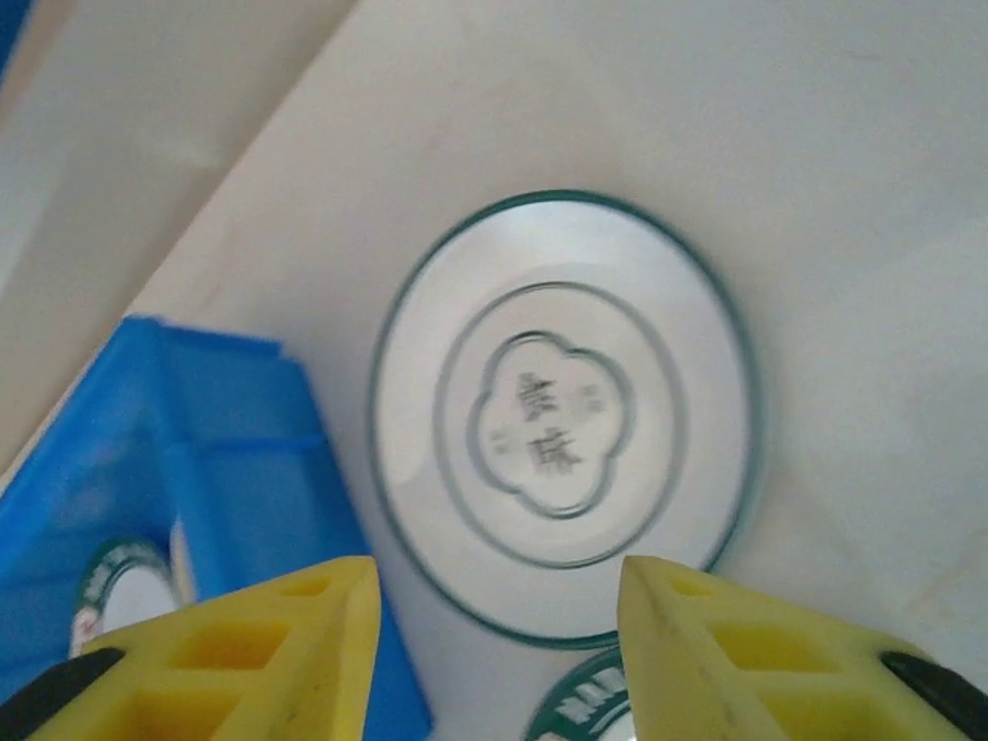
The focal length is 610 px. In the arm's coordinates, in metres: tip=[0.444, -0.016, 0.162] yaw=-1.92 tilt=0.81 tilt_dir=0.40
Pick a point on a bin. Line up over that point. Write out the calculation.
Bin: pixel (201, 496)
Spot straight below the gripper: (732, 503)
Gap right in the image: about -0.185 m
Gap up in the image: about -0.003 m
Image right, in the arm's axes = (cos(yaw), sin(yaw)) = (cos(-1.92), sin(-1.92)) = (-0.342, -0.940)
Image up, in the arm's axes = (-sin(yaw), cos(yaw)) = (0.940, -0.342)
Move = gap right * image right + gap up * image up = -0.185 * (-0.342, -0.940) + (-0.003) * (0.940, -0.342) = (0.060, 0.175) m
Target = tip + move = (0.444, -0.016) + (0.060, 0.175) = (0.504, 0.159) m
Length of the move = sqrt(0.060^2 + 0.175^2) = 0.185 m
Already lined up (within 0.02 m)? 0.185 >= 0.02, so no
